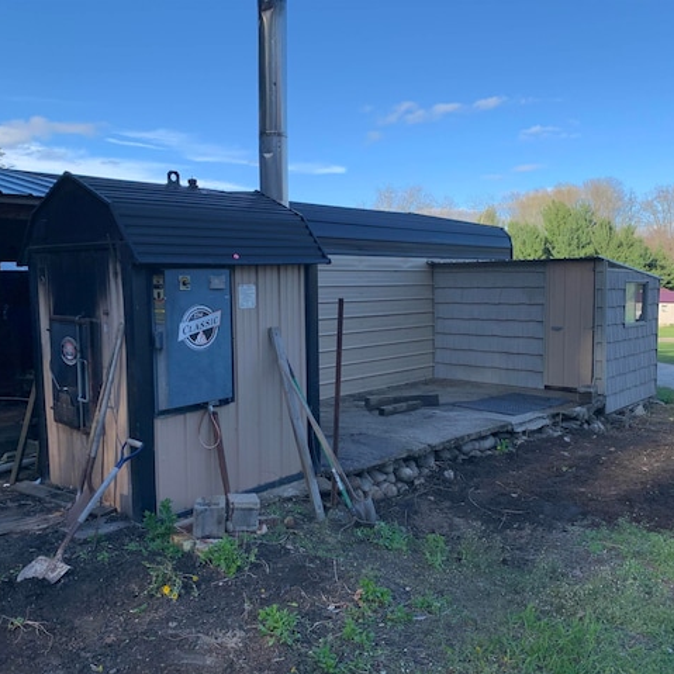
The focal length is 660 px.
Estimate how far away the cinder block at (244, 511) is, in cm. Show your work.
Edges: (244, 493), (244, 533)
Physical span ≈ 25.0 cm
Apparent span = 533 - 493 = 40 px
Distance from the camera = focal length × physical span / apparent span = 660 × 25.0 / 40 = 412.5 cm
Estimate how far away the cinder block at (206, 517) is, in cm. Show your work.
Edges: (210, 497), (210, 538)
Physical span ≈ 25.4 cm
Apparent span = 538 - 497 = 41 px
Distance from the camera = focal length × physical span / apparent span = 660 × 25.4 / 41 = 408.9 cm
